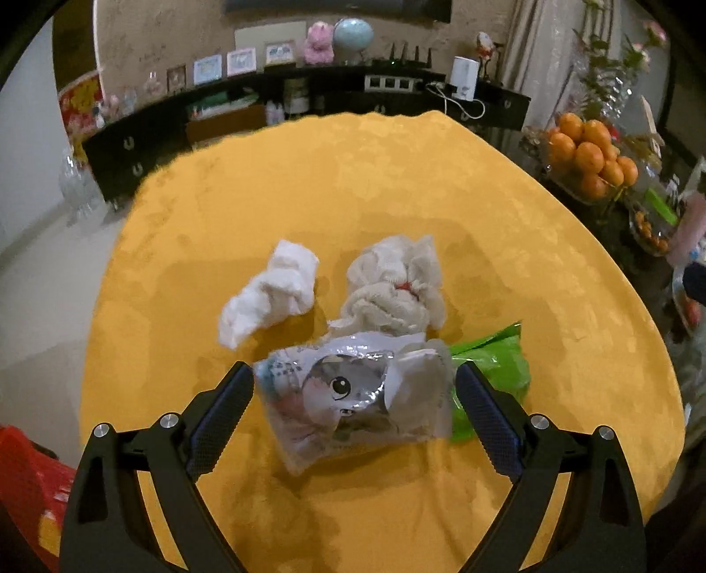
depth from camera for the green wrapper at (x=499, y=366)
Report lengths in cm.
12.4 cm
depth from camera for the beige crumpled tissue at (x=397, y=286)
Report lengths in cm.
13.8 cm
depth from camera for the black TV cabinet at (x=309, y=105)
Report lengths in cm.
107.2 cm
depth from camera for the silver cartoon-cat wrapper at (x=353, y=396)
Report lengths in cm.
8.9 cm
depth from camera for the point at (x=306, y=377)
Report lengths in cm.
9.0 cm
